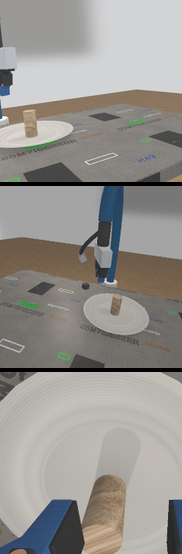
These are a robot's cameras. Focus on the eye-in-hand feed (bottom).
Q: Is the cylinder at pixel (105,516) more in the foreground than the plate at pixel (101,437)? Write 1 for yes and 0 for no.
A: 1
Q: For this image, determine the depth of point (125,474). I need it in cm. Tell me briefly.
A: Point (125,474) sits 24.0 centimeters from the camera.
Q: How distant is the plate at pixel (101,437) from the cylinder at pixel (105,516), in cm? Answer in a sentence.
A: The distance separating the cylinder at pixel (105,516) and the plate at pixel (101,437) is roughly 8.3 centimeters.
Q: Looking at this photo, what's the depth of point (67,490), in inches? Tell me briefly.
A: The distance from the camera to point (67,490) is 10.4 inches.
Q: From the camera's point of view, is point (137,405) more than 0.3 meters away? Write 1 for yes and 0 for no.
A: 0
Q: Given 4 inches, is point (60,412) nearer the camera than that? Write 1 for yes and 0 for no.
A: 0
